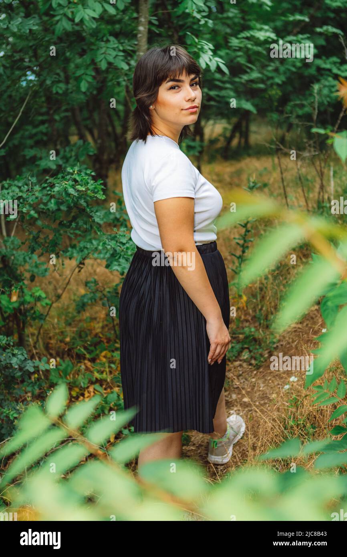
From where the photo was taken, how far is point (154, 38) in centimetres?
404

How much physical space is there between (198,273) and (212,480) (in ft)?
3.74

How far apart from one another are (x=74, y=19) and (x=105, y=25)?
431 mm

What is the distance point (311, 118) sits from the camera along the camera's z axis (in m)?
7.90

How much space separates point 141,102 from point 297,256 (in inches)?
96.0

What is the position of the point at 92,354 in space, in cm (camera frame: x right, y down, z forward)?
(-59, 55, 362)

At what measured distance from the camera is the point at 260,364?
3.36 meters

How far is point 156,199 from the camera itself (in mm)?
1626

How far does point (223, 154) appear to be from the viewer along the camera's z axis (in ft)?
32.4

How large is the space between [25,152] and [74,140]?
6.05 metres

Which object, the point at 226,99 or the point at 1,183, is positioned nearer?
the point at 1,183

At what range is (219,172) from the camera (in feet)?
24.9

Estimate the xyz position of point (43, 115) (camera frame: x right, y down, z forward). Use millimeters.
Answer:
(-1524, -1914, 5848)

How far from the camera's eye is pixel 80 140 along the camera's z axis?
3.14 metres

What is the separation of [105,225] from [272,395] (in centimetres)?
307

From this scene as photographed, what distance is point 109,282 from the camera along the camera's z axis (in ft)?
13.5

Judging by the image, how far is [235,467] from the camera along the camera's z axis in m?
2.46

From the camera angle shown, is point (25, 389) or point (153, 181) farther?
point (25, 389)

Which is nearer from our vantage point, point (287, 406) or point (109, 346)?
point (287, 406)

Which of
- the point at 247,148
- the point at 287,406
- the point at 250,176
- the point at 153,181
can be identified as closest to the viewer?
the point at 153,181

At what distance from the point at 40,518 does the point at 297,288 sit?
1.42ft

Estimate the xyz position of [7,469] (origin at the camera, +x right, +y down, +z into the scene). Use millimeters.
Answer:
(-870, 1000, 2619)

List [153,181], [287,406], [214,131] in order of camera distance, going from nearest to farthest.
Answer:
[153,181]
[287,406]
[214,131]
